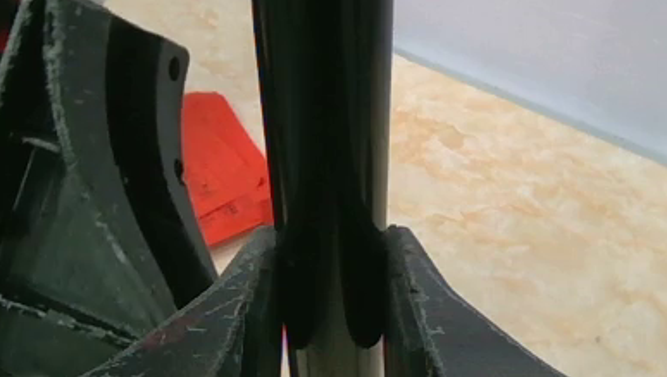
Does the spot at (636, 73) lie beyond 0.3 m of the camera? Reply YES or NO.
YES
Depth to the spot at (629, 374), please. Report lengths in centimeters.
about 48.5 cm
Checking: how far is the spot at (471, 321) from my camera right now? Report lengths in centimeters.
about 9.8 cm
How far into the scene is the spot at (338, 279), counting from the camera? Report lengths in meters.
about 0.126 m
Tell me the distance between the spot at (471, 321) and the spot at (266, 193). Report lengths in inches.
about 19.9 in
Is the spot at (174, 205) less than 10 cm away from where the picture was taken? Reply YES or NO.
NO
